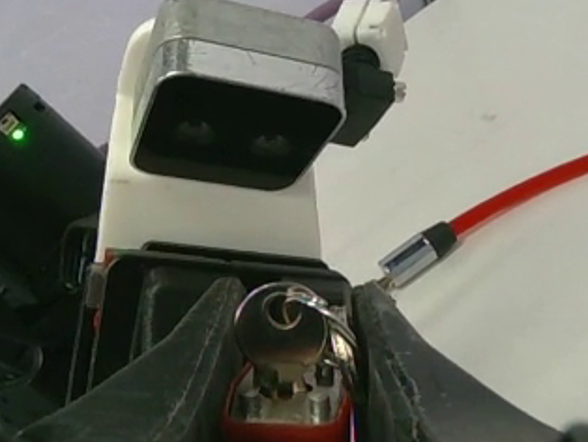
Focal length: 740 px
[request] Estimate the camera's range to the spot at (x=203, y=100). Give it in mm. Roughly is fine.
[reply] Approximately 152 mm.
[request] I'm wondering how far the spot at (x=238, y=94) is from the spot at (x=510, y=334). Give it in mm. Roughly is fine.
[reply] They're about 374 mm apart.
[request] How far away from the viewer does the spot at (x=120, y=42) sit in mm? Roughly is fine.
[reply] Around 855 mm.
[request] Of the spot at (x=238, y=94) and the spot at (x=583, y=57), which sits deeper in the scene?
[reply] My answer is the spot at (x=583, y=57).
